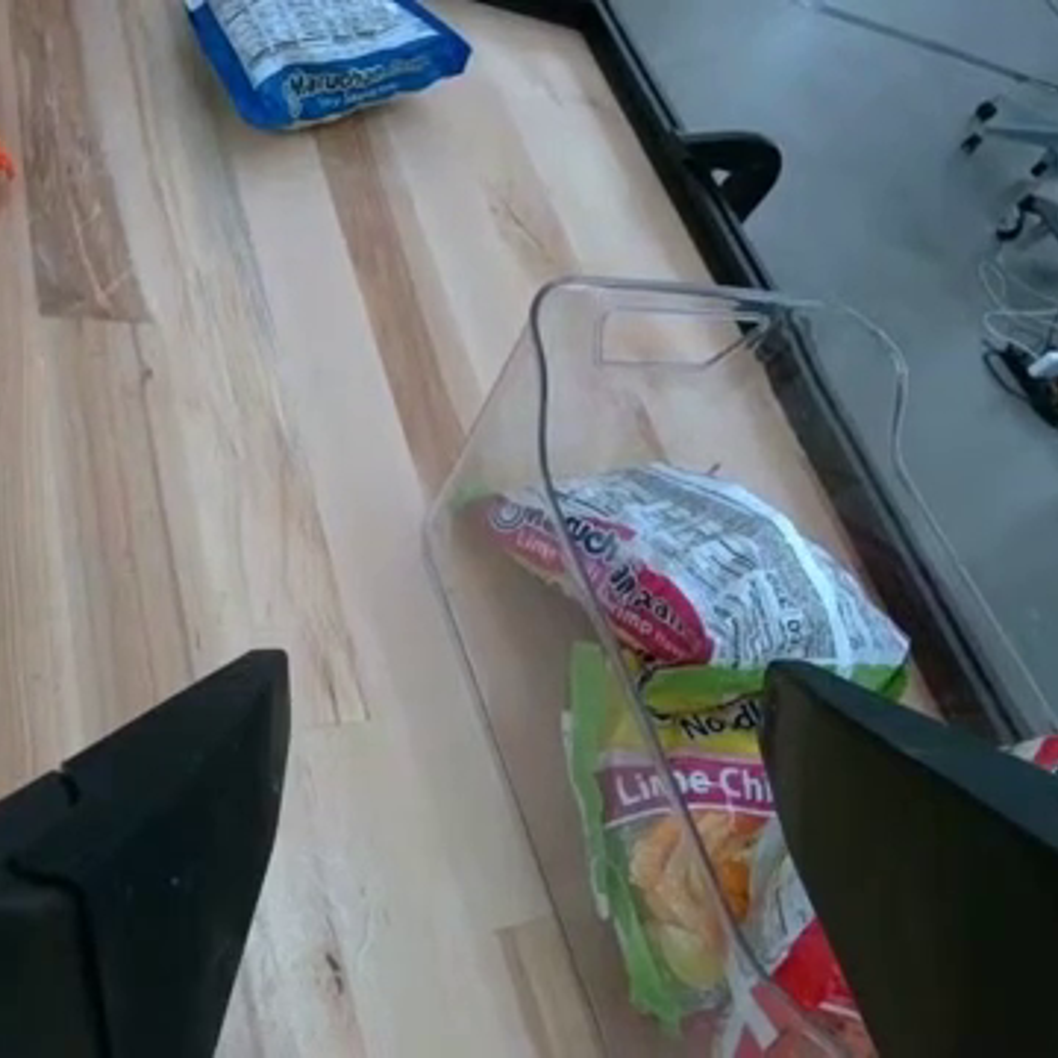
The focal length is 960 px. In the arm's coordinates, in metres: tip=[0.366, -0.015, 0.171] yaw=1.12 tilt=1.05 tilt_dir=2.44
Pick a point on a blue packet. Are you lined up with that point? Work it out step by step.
Blue packet: pixel (312, 57)
Going straight down, the gripper lands at: (200, 998)
Error right in the image ≈ -0.017 m (measured in the arm's xy plane; from this camera angle, the point appears right of the landing spot)
Error up in the image ≈ 0.375 m
Image right, in the arm's axes = (cos(yaw), sin(yaw)) = (cos(1.12), sin(1.12)) = (0.436, 0.900)
Image up, in the arm's axes = (-sin(yaw), cos(yaw)) = (-0.900, 0.436)
Move = error right × image right + error up × image up = -0.017 × (0.436, 0.900) + 0.375 × (-0.900, 0.436) = (-0.345, 0.148) m
Goal = tip + move = (0.366, -0.015) + (-0.345, 0.148) = (0.021, 0.133) m
Distance to move = √((-0.345)² + 0.148²) = 0.375 m
Lined up (within 0.02 m)? 0.375 ≥ 0.02, so no
